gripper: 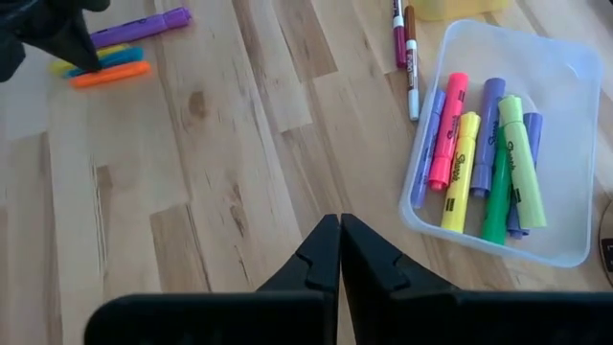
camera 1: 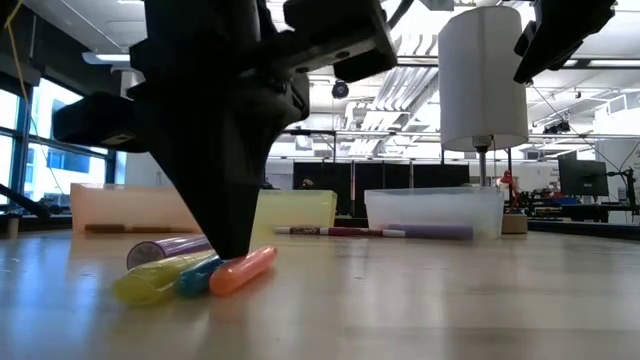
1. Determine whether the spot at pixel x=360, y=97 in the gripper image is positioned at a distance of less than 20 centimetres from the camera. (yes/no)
No
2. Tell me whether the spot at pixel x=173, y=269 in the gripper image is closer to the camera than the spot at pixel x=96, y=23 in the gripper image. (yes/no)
Yes
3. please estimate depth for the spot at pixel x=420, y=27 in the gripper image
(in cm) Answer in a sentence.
The spot at pixel x=420, y=27 in the gripper image has a depth from the camera of 34.3 centimetres.
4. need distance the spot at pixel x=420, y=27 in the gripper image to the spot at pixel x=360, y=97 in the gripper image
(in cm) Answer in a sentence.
The spot at pixel x=360, y=97 in the gripper image lies at a distance from the spot at pixel x=420, y=27 in the gripper image of about 11.2 centimetres.
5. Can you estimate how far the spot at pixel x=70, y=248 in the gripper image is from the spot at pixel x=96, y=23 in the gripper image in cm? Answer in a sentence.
A string stretched from the spot at pixel x=96, y=23 in the gripper image to the spot at pixel x=70, y=248 in the gripper image would measure 25.5 centimetres.
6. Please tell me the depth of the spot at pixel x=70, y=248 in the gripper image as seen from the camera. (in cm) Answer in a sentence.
The spot at pixel x=70, y=248 in the gripper image sits 28.3 centimetres from the camera.
